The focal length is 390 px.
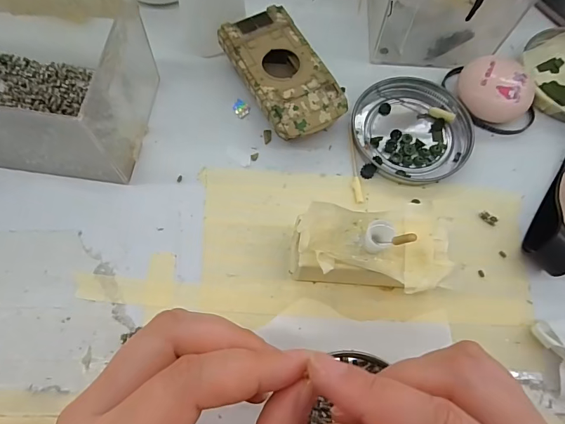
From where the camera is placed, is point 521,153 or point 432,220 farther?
point 521,153

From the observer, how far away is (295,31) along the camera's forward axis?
0.271m

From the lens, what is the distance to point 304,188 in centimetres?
25.2

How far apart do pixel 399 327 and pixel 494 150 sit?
0.464 feet

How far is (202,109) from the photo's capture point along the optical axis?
27.4 cm

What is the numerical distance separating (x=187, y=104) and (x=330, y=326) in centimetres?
17.7

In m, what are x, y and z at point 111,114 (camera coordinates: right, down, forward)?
(-0.114, -0.065, 0.263)

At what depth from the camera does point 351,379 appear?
0.124 meters

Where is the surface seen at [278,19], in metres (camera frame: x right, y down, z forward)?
(-0.002, -0.131, 0.272)

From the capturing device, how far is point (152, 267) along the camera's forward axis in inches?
9.04

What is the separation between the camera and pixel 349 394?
0.394 ft

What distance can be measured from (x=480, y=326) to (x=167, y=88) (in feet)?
0.828

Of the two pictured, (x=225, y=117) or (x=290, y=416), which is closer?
(x=290, y=416)

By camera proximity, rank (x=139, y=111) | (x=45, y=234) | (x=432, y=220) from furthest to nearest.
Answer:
(x=139, y=111), (x=45, y=234), (x=432, y=220)

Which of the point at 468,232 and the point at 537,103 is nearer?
the point at 468,232

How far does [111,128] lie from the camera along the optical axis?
258 millimetres

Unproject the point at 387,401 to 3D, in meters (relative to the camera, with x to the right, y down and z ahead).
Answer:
(0.032, 0.058, 0.118)

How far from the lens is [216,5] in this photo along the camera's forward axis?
26.1 centimetres

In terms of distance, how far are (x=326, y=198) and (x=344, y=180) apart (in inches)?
0.68

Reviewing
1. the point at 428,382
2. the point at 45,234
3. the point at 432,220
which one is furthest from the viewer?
the point at 45,234

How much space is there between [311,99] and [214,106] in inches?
2.75

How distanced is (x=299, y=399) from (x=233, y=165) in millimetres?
161

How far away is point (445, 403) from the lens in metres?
0.118
